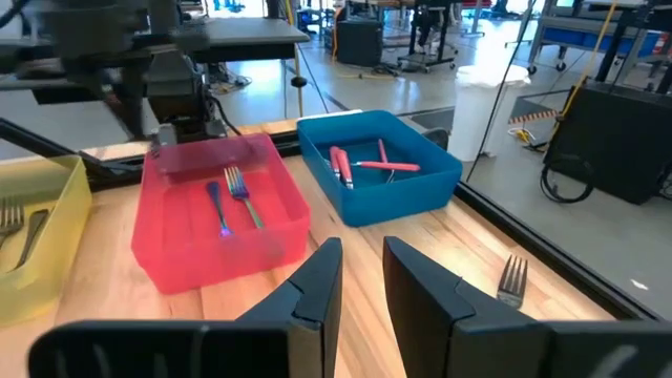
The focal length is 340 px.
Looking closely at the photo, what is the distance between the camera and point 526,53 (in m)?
4.491

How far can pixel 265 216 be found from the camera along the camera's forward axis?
482 mm

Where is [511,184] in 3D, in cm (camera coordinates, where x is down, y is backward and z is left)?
(-4.0, -215.7, -114.0)

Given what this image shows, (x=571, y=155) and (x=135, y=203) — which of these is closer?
(x=135, y=203)

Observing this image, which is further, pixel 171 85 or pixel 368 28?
pixel 368 28

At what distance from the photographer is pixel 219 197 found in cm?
51.5

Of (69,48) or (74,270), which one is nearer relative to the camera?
(69,48)

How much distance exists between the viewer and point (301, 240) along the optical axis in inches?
15.28

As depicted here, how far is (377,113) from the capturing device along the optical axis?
65.8 cm

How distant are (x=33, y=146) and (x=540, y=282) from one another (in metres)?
0.685

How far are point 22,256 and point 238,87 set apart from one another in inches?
139.76

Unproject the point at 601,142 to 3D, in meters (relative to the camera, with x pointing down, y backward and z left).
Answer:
(-0.282, -1.962, -1.565)

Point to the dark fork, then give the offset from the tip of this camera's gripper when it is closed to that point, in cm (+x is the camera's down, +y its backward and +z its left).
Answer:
(511, 280), offset (8.4, -27.3, -19.2)

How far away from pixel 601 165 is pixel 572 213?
386 mm

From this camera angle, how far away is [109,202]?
51.2 centimetres

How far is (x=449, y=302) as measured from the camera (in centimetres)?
6.5

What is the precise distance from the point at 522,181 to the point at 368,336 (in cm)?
221.4

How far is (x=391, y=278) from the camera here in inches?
3.89
